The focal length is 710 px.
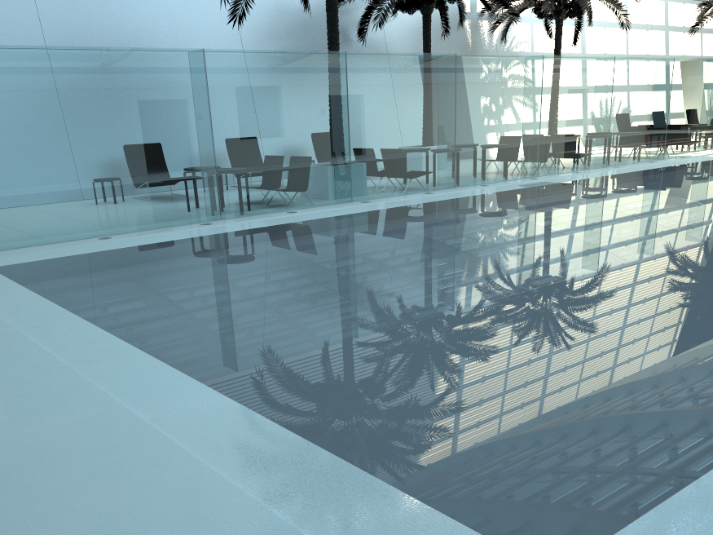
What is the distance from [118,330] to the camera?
19.9ft

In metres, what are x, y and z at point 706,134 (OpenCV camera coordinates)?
(10.53, -3.90, 22.32)

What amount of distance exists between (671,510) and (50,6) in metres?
17.4

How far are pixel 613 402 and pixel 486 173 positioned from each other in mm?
12631

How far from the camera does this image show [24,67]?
33.4ft

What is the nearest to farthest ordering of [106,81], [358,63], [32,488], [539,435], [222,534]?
[222,534] → [32,488] → [539,435] → [106,81] → [358,63]

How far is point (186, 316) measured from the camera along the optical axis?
6.45 meters

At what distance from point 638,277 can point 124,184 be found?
301 inches

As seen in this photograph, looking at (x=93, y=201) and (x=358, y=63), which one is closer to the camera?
(x=93, y=201)

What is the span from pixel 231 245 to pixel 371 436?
663 centimetres

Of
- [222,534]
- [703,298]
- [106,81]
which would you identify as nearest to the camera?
[222,534]

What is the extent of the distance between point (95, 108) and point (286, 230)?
324cm

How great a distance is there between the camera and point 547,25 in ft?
84.7

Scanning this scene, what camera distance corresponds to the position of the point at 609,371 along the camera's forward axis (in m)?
4.63

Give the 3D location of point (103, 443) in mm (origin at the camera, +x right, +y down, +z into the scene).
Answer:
(-1369, 944, 3741)

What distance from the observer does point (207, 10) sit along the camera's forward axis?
19.2 m

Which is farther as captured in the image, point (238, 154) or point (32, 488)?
point (238, 154)

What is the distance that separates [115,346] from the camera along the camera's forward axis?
561 cm

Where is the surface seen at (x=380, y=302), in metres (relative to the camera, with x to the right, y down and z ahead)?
(0.23, 0.33, 6.63)

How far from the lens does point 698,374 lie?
4.51m

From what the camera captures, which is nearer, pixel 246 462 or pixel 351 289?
pixel 246 462

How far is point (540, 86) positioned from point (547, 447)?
48.4 feet

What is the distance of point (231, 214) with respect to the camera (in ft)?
40.8
